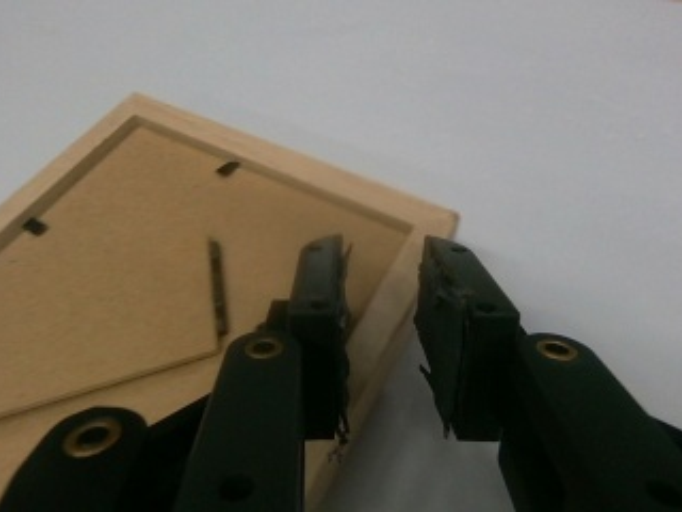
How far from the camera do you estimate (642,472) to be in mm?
49

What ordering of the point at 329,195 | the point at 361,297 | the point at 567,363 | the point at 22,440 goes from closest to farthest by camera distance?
1. the point at 567,363
2. the point at 22,440
3. the point at 361,297
4. the point at 329,195

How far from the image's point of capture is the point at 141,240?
5.64 inches

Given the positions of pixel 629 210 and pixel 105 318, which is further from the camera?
pixel 629 210

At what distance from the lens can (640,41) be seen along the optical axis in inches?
8.14

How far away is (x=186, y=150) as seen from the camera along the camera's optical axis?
0.166 m

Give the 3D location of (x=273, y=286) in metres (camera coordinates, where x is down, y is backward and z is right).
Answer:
(0.008, -0.124, -0.018)

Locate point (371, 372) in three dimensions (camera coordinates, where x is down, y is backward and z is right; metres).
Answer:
(0.032, -0.127, 0.008)

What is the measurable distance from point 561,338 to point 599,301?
0.077m

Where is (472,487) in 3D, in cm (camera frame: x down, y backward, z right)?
(5.7, -11.5, 3.2)

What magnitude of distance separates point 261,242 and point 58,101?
5.72 inches

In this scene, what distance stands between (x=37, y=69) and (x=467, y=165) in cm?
21.3

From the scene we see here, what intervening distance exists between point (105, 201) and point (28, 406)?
0.077 meters

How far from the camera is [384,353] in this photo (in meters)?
0.126

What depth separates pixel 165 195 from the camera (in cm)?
15.4

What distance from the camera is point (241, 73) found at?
211mm

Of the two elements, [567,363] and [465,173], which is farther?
[465,173]

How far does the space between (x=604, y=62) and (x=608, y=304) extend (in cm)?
12.0

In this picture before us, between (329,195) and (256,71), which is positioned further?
(256,71)

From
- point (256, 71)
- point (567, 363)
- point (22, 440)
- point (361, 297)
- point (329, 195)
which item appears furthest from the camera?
point (256, 71)

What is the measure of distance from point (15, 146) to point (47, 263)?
0.093 meters

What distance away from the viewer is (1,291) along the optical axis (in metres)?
0.128

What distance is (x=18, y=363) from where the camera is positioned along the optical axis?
9.7cm
